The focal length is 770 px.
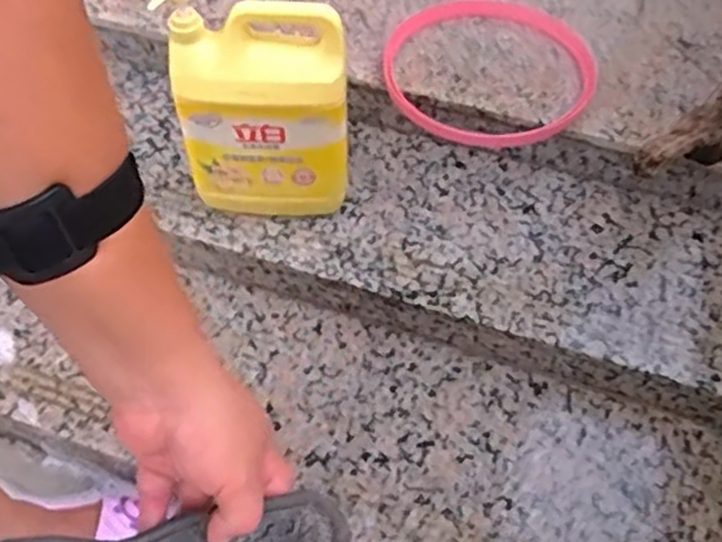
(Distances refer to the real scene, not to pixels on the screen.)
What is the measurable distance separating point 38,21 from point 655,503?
71.3 centimetres

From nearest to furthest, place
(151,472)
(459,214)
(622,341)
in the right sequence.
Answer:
(151,472), (622,341), (459,214)

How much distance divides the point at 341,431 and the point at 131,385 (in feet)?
1.572

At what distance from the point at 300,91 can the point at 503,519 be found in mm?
464

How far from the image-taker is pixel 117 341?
13.38 inches

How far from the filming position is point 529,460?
2.598ft

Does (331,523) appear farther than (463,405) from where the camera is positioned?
No

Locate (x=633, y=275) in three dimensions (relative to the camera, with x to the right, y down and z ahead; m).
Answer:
(0.295, 0.005, 0.836)

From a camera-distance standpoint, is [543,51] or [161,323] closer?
[161,323]

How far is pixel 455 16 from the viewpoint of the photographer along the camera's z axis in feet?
3.205

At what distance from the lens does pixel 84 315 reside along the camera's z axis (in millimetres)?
328

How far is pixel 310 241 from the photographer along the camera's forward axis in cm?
87.5

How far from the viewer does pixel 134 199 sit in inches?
13.03

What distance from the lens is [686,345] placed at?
0.786 m

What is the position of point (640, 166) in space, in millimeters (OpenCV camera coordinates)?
(277, -103, 763)

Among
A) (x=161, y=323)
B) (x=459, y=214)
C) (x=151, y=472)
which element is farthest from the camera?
(x=459, y=214)

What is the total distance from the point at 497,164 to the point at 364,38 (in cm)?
23.2

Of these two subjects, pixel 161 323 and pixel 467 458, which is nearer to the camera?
pixel 161 323

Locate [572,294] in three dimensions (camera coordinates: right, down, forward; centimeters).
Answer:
(22.7, 2.6, 83.0)

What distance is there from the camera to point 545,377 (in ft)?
2.753

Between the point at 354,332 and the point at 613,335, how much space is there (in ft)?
0.924

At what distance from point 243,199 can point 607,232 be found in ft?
1.365

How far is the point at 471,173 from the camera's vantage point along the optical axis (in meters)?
0.930
